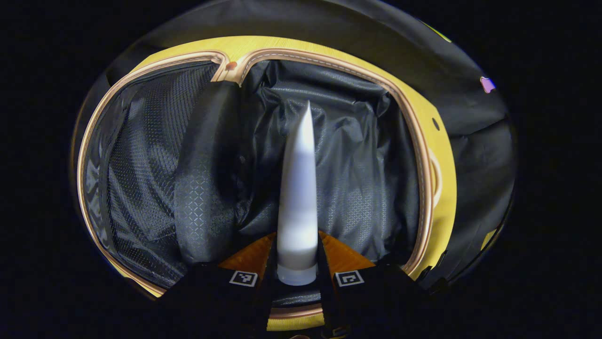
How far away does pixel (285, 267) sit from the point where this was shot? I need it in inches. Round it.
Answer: 4 in
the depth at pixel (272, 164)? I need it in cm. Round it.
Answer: 15 cm
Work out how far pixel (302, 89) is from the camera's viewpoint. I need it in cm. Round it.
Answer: 18 cm
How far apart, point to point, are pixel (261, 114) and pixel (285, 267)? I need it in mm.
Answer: 170 mm
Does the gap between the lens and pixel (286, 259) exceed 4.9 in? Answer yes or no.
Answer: no
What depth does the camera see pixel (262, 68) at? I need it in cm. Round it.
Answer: 13 cm
